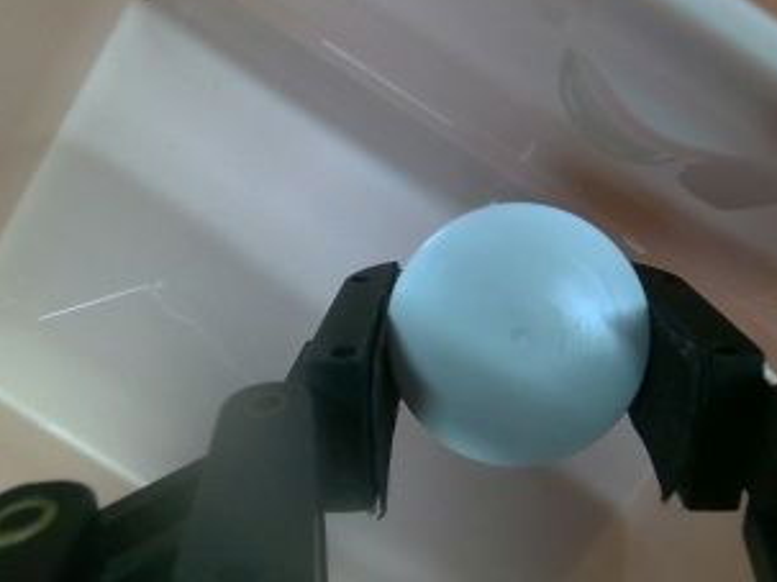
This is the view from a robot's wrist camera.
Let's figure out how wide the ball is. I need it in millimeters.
40 millimetres
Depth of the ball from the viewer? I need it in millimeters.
84 millimetres
